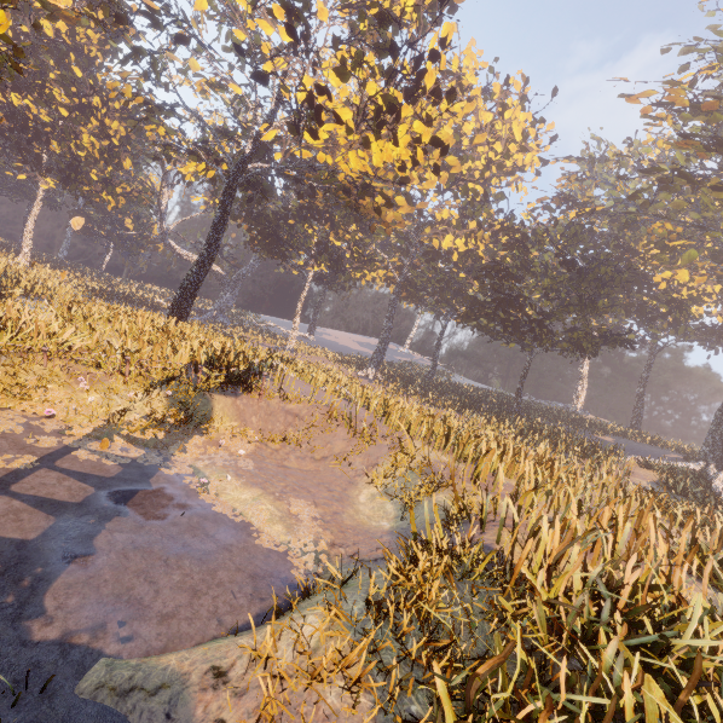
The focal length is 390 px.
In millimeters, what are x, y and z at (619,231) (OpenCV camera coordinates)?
(25386, -12821, 37860)

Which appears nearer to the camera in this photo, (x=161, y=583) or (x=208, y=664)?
(x=208, y=664)

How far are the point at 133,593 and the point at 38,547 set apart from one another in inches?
62.8

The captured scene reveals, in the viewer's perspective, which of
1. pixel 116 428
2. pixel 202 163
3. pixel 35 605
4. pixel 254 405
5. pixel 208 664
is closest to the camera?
pixel 208 664

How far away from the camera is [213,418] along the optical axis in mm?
11538

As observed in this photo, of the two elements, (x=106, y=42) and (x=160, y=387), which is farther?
(x=106, y=42)

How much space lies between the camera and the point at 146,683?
4.11 meters

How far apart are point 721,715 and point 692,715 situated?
20.8 inches

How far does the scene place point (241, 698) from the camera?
13.1 feet

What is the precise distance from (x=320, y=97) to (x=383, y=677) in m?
21.5

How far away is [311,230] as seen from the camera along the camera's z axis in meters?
44.3

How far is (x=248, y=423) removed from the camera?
491 inches

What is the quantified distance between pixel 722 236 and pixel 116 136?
52.7 m

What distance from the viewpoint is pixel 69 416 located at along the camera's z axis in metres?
10.0

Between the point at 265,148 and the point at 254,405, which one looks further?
the point at 265,148

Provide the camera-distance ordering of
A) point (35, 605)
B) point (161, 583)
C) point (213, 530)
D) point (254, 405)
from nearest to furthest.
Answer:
point (35, 605), point (161, 583), point (213, 530), point (254, 405)

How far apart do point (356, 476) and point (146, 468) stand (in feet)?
18.5

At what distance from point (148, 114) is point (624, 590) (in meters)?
30.3

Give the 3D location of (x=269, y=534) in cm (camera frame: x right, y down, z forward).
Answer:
(-186, 348, 787)

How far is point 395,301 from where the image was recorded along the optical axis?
1837 inches

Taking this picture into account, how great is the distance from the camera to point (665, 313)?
37754mm

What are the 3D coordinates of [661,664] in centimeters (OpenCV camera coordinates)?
(320, 321, 422)

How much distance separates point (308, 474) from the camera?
1137cm
